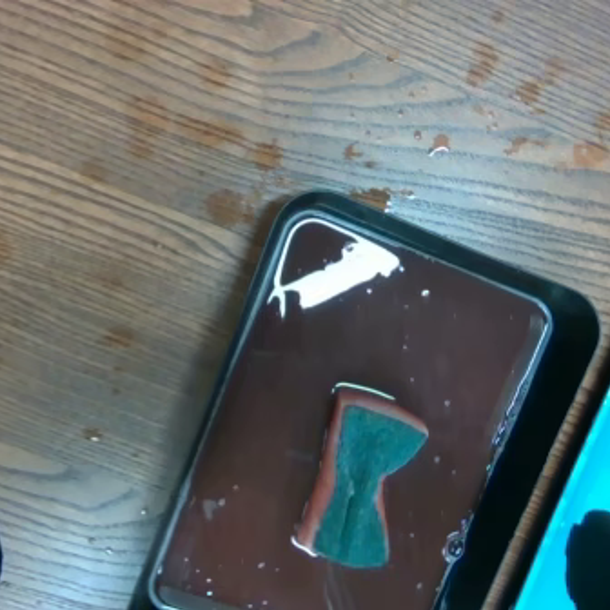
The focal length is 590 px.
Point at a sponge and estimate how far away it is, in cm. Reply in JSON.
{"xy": [378, 434], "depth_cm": 32.7}
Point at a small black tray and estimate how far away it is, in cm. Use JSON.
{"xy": [540, 414], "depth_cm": 34.1}
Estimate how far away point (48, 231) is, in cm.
32.8
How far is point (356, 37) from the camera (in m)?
0.329
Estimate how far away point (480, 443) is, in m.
0.357
